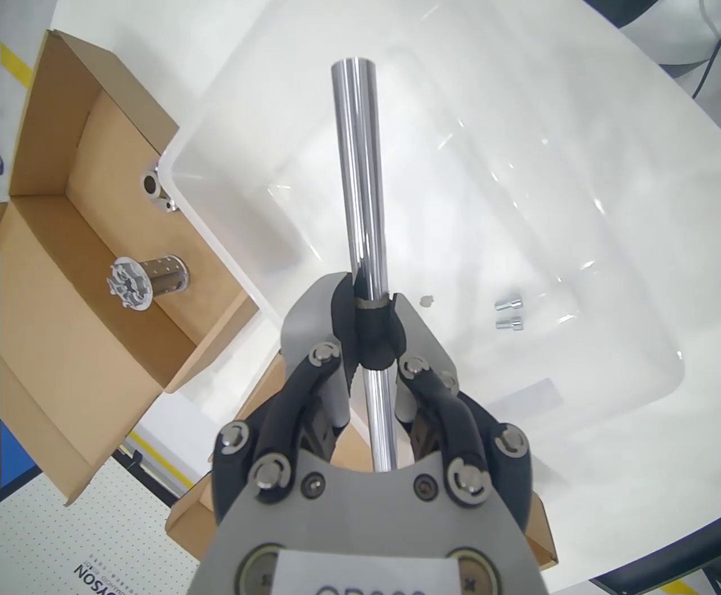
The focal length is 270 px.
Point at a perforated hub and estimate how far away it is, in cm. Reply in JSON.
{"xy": [143, 280], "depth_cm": 27.7}
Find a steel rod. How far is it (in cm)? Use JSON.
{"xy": [360, 169], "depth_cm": 11.0}
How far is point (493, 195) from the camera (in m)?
0.214
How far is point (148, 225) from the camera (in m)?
0.315
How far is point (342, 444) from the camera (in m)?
0.340
